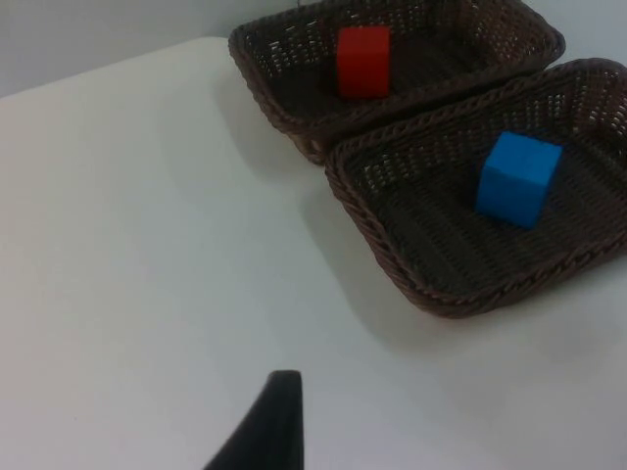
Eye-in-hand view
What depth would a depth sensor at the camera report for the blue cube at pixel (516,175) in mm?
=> 466 mm
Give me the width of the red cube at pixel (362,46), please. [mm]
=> 50 mm
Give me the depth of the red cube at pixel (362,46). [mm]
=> 579 mm
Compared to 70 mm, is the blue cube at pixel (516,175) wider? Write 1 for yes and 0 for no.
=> 0
